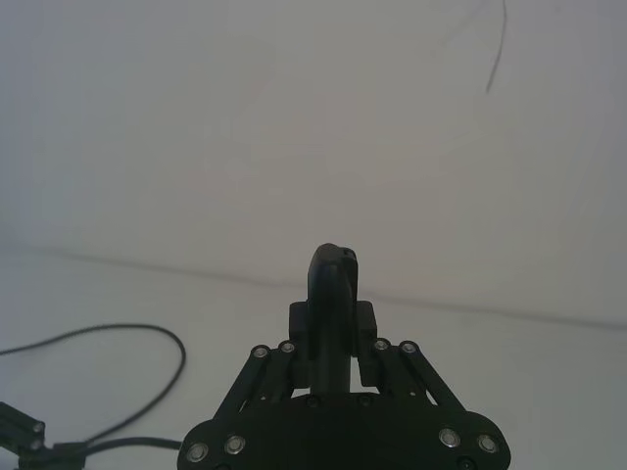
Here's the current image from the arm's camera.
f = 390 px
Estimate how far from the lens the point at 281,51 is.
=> 0.348 m
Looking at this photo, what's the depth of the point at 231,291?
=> 0.441 m
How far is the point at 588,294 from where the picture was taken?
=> 0.404 m
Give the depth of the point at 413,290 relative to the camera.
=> 0.433 m
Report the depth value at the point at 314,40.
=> 0.340 m
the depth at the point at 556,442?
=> 0.306 m
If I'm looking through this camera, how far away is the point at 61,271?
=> 0.459 m
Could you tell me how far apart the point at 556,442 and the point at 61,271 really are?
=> 0.537 m
